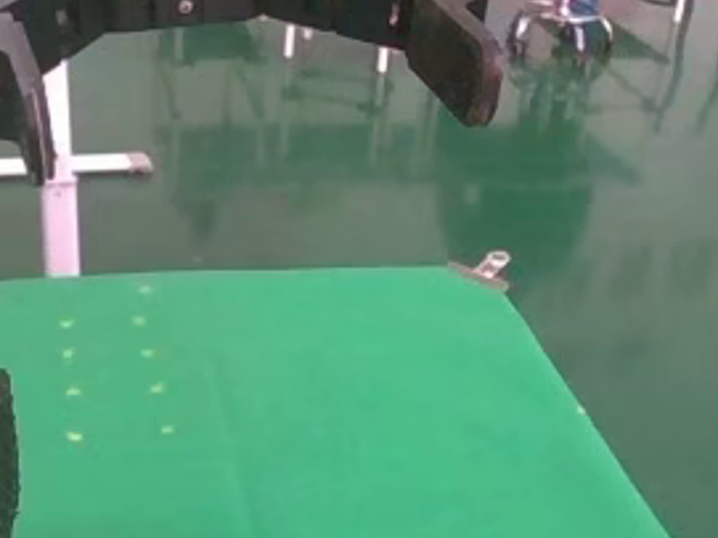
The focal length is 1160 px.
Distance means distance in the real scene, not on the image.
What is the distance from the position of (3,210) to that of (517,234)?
117.0 cm

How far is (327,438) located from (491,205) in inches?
77.33

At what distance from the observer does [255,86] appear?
3494 millimetres

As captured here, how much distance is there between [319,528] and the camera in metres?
0.88

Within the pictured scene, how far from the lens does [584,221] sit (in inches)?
111.67

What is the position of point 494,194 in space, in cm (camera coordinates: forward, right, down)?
(292.5, 33.4, -18.1)

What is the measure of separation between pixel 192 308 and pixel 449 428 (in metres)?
0.31

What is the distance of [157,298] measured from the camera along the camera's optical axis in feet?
3.84

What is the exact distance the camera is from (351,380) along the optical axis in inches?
41.50

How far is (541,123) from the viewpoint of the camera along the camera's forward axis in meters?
3.36

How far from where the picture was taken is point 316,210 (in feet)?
9.14

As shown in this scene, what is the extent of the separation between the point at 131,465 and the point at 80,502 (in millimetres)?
57

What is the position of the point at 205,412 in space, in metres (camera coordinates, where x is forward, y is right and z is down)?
(1.003, -0.135, 0.126)

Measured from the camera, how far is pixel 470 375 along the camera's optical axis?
41.96 inches

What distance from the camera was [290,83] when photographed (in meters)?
3.50

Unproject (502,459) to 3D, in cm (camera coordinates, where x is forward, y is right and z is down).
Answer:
(95.8, 11.8, 15.9)
